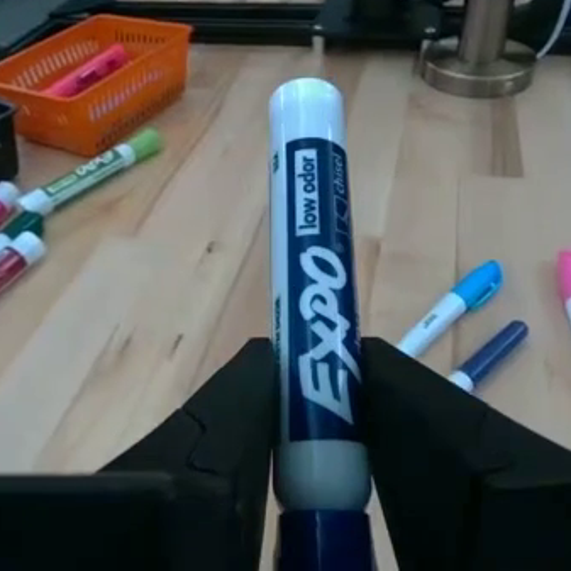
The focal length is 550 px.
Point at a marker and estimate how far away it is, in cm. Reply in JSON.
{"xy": [314, 283], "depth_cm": 10.1}
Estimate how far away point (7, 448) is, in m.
0.249
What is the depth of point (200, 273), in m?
0.326
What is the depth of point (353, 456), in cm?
8.8
